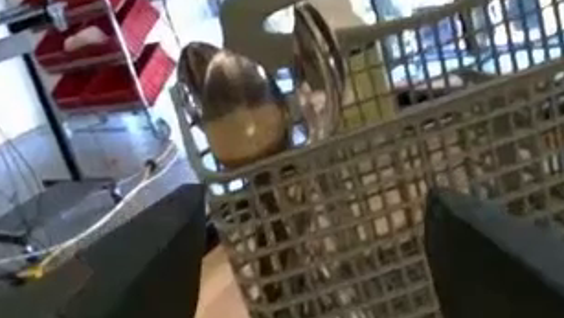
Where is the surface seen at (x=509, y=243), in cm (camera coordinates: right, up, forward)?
(3.0, -1.1, 8.2)

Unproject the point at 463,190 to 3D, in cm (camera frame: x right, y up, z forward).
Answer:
(8.8, -1.5, 29.6)

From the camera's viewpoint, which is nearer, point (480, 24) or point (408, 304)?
point (408, 304)

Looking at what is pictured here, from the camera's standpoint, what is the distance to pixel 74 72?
3653 mm

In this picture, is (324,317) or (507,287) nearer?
(507,287)

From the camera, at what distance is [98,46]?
3.45 m

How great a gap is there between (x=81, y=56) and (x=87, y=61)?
2.12 inches

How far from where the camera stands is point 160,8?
11.946 feet

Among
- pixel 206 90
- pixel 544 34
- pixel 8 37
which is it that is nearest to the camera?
pixel 206 90

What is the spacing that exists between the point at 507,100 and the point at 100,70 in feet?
11.65

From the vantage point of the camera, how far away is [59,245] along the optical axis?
2448mm

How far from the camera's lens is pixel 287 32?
1.056 feet

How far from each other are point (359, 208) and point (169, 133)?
3435 mm

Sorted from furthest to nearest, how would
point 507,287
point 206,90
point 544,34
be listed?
point 544,34 → point 206,90 → point 507,287

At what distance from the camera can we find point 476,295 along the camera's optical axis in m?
0.08

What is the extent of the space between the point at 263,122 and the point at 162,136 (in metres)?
3.42

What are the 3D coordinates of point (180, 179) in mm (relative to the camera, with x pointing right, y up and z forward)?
(-494, -95, 2889)

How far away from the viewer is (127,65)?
11.388 ft

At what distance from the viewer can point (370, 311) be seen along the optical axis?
30.3 centimetres

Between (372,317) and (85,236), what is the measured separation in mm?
2348

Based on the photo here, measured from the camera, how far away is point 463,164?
290 millimetres

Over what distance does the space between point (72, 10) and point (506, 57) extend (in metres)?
3.27

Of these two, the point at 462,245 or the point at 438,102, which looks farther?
the point at 438,102
